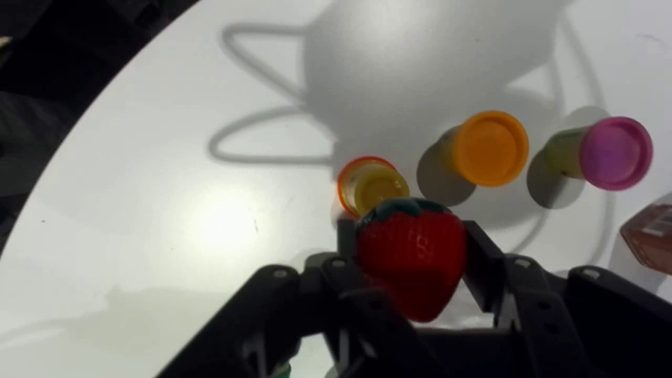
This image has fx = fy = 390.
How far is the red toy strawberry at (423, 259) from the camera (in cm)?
14.6
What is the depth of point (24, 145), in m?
0.952
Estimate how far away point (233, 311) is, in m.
0.101
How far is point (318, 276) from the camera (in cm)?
12.5
